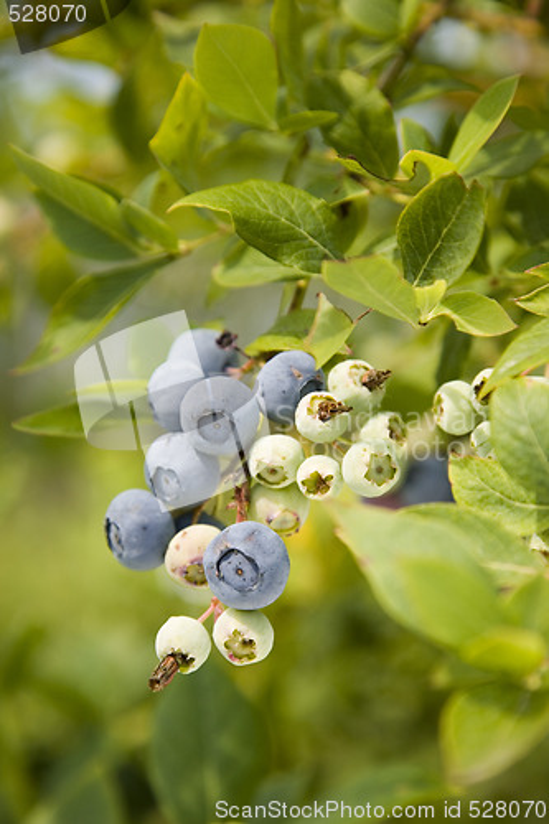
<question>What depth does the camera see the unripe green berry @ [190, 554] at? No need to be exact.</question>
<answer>216 mm.</answer>
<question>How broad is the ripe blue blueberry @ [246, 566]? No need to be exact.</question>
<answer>15 mm.</answer>
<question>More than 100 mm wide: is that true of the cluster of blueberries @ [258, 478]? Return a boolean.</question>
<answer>False</answer>
